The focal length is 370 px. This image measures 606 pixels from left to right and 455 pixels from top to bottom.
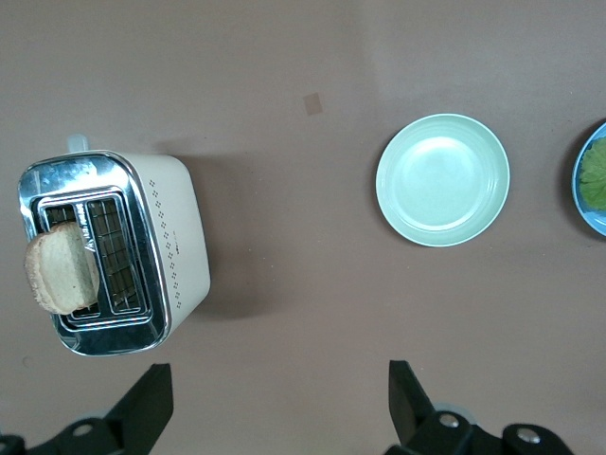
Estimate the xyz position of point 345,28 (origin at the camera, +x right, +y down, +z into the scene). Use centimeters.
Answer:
(5.8, -30.0, 53.9)

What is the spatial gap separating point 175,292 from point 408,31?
0.493 m

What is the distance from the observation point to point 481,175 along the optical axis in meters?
0.558

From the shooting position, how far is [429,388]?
0.634m

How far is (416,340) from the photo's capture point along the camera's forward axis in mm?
620

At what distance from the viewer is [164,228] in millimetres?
454

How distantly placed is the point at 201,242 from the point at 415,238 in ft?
1.092

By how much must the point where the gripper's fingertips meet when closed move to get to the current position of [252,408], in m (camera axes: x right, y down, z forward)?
(-0.087, 0.256, 0.496)

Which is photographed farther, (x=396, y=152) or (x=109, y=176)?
(x=396, y=152)

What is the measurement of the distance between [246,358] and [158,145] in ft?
1.273

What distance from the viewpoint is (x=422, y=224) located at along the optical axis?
575 mm

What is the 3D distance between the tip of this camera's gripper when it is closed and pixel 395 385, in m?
0.052

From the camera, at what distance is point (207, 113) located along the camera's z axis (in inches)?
22.48

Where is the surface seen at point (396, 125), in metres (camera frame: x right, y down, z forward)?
(0.138, -0.162, 0.560)

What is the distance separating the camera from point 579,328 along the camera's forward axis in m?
0.600

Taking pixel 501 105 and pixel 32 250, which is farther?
pixel 501 105

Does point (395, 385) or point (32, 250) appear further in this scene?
point (32, 250)

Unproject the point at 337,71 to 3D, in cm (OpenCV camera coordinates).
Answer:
(4.8, -24.1, 55.0)

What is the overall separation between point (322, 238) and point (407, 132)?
0.684ft

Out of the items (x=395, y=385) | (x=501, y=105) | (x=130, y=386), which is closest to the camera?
(x=395, y=385)

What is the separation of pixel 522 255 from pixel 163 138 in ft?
1.978

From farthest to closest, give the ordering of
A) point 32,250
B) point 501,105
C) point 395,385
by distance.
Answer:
point 501,105 → point 32,250 → point 395,385

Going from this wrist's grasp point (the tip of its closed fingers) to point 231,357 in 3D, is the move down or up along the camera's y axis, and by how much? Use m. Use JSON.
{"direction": "down", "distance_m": 0.159}

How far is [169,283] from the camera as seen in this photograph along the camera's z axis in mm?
452

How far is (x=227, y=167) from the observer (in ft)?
1.917

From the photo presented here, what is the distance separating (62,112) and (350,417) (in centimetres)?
70.7

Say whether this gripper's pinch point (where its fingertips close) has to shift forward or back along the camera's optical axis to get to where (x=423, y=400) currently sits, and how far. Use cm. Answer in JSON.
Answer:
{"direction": "back", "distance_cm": 4.7}
